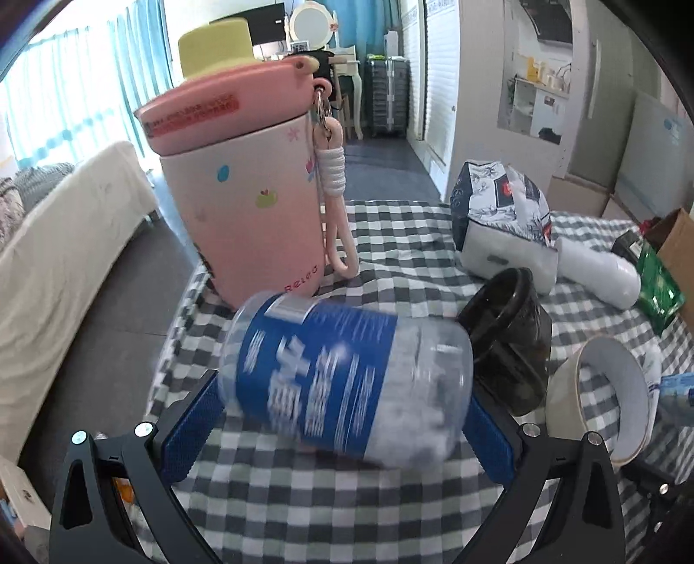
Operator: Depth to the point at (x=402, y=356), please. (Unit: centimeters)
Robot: Depth: 7.5 centimeters.
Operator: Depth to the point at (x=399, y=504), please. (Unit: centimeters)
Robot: Depth: 8.8 centimeters.
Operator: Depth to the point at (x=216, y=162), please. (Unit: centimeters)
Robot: Depth: 8.3 centimeters.
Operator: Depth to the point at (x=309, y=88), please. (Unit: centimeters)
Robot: Depth: 8.4 centimeters.
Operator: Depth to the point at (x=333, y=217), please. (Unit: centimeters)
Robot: Depth: 14.1 centimeters.
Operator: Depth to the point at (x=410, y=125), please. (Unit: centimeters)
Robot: Depth: 176.4 centimeters.
